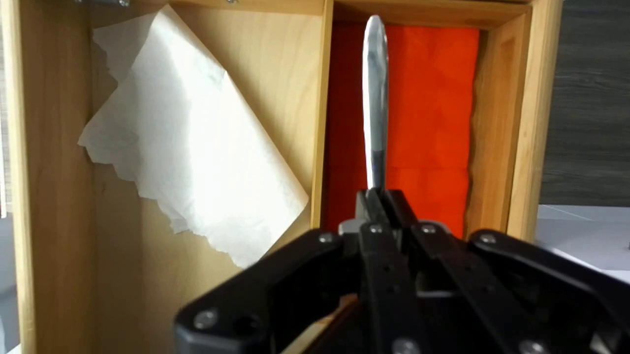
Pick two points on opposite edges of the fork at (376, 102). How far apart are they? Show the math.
Actual size ≈ 1.2 cm
Edge pixels: (362, 102), (388, 102)
Size in pixels = 388 - 362 = 26 px
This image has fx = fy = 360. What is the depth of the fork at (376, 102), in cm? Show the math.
Distance from the camera = focal length * actual size / size in pixels = 360 * 1.2 / 26 = 16.6 cm
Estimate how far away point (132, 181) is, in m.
0.333
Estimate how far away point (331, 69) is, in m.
0.318
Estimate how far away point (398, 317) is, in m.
0.076
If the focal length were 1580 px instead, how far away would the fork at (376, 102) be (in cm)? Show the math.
Distance from the camera = focal length * actual size / size in pixels = 1580 * 1.2 / 26 = 72.9 cm
